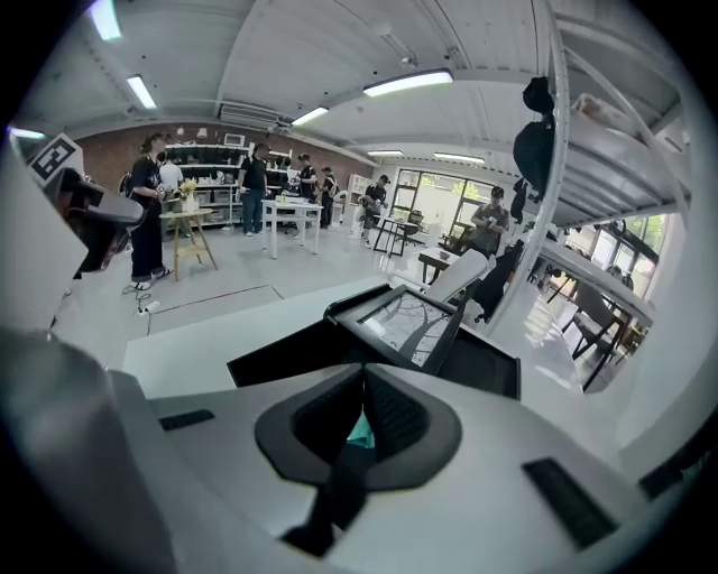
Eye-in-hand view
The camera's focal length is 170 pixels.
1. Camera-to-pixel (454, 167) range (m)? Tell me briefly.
The depth of pixel (454, 167) is 3.86 m.
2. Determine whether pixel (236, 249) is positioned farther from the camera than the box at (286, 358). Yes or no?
yes
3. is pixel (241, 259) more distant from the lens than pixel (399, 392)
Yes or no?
yes
